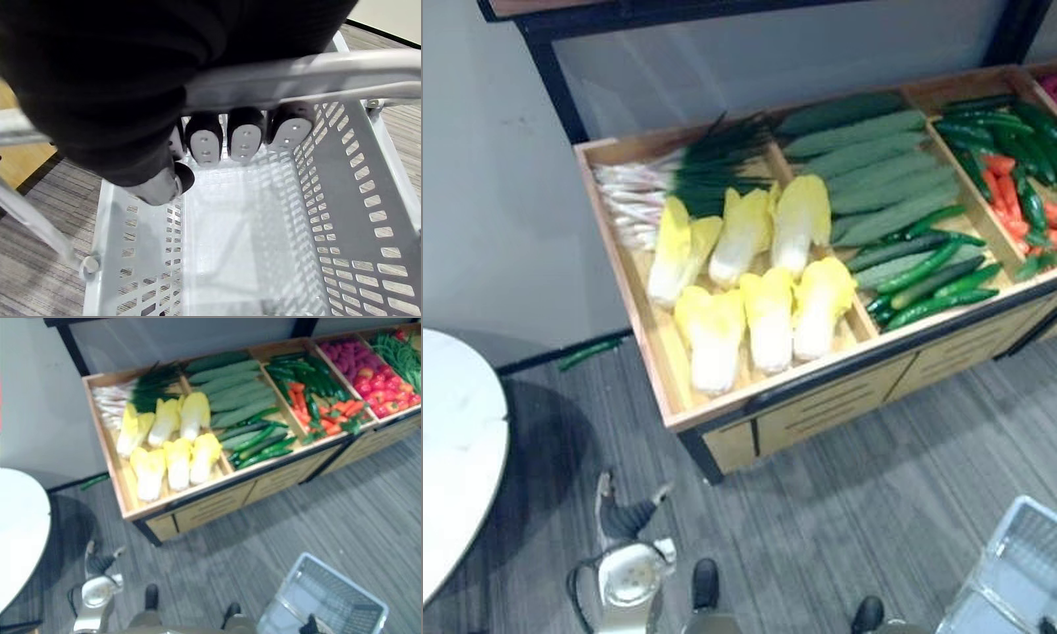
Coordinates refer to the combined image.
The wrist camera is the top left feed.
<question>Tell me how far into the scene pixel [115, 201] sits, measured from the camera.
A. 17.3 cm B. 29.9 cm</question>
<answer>A</answer>
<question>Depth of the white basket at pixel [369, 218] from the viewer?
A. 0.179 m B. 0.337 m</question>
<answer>A</answer>
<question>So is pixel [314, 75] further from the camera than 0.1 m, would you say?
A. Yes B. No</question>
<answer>B</answer>
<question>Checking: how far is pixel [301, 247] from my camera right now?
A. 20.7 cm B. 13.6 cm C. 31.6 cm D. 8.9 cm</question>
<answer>C</answer>
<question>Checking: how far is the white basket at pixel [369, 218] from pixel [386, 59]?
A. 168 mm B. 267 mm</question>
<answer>A</answer>
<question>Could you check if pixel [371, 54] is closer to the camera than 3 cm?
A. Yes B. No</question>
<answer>B</answer>
